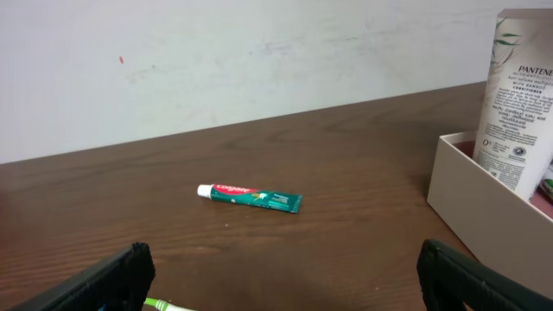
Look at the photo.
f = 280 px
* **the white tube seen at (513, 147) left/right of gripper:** right
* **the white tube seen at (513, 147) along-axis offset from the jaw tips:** 13 centimeters
